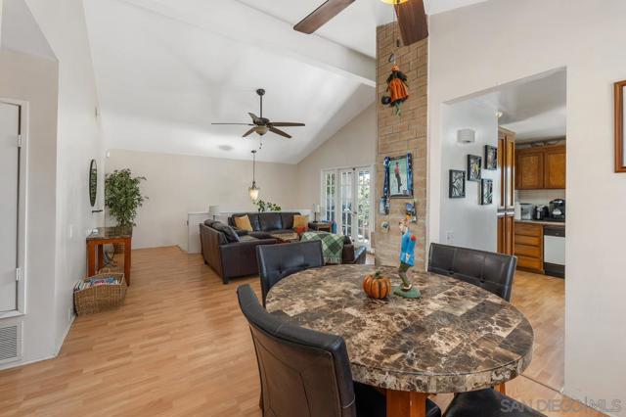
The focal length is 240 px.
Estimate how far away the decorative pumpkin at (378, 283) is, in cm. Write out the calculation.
Edge pixels: (362, 285), (391, 285)
True span ~ 15.5 cm
Apparent span = 391 - 362 = 29 px
Distance from the camera = focal length * true span / apparent span = 240 * 15.5 / 29 = 128.3 cm
